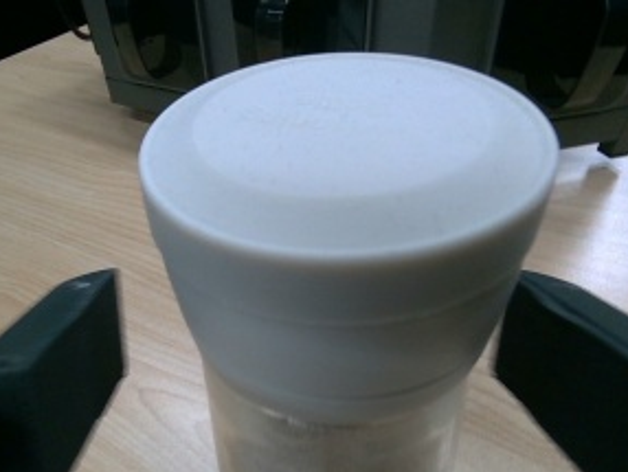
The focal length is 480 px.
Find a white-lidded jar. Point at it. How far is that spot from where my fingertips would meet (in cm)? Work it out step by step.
Where the fingertips would meet: at (307, 300), depth ≈ 11.2 cm
White-lidded jar: at (350, 170), depth ≈ 7.5 cm
Forward = object depth − fingertip depth = 7.5 − 11.2 = -3.7 cm
Right of the fingertips ≈ 0.4 cm
Down from the fingertips ≈ -2.3 cm
Straight-line distance = √(forward² + right² + down²) = √((-3.7)² + 0.4² + (-2.3)²) = 4.4 cm
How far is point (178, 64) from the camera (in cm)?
31.4
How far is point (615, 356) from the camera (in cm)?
6.7
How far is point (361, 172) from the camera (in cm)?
7.4
